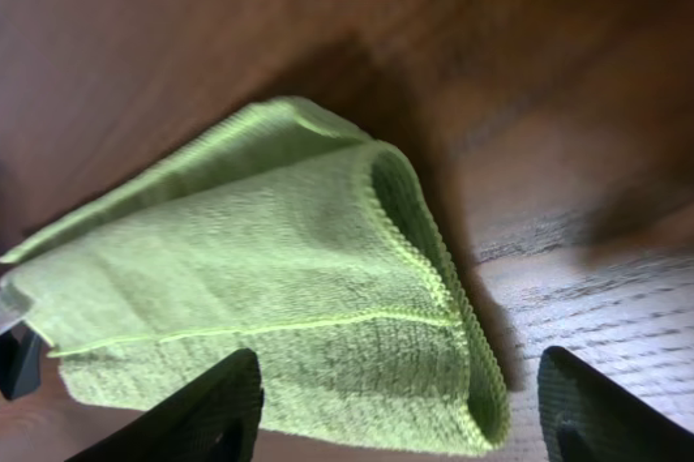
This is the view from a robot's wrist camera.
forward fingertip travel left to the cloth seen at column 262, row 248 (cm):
4
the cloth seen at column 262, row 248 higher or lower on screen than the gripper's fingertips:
higher
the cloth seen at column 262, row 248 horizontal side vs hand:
left
